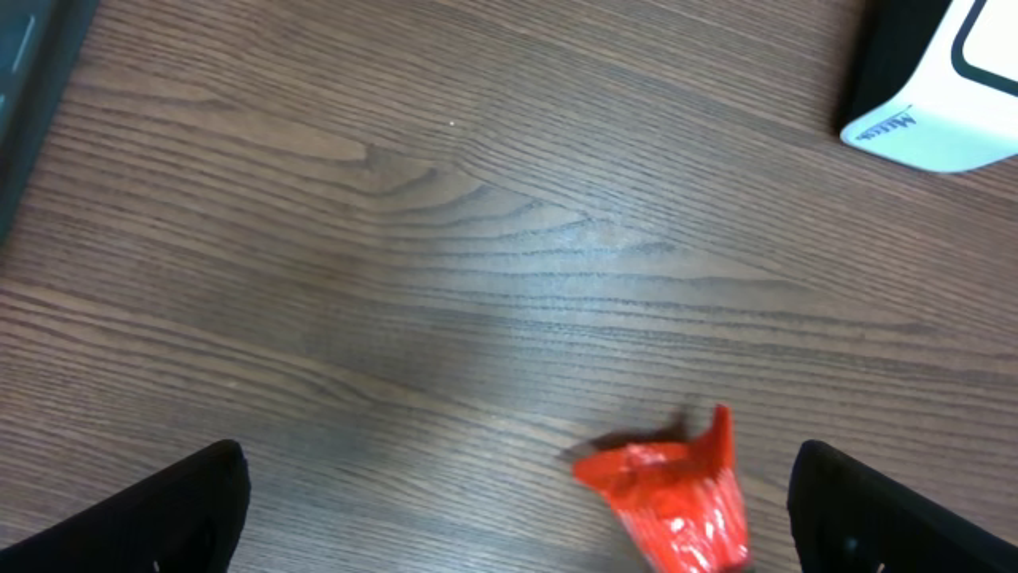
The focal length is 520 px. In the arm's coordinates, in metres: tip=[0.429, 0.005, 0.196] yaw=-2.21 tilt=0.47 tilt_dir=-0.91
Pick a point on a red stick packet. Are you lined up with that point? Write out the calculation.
Red stick packet: pixel (665, 484)
Spot straight below the gripper: (459, 346)
Offset right in the image ≈ 0.115 m
Offset up in the image ≈ -0.075 m
Image right, in the arm's axes = (cos(yaw), sin(yaw)) = (cos(-2.21), sin(-2.21)) = (-0.597, -0.803)
Image up, in the arm's axes = (-sin(yaw), cos(yaw)) = (0.803, -0.597)
Move = offset right × image right + offset up × image up = 0.115 × (-0.597, -0.803) + (-0.075) × (0.803, -0.597) = (-0.129, -0.048) m
New position = tip + move = (0.429, 0.005) + (-0.129, -0.048) = (0.300, -0.043) m
Length of the move = √((-0.129)² + (-0.048)²) = 0.138 m
Lined up (within 0.02 m)? 0.138 ≥ 0.02, so no
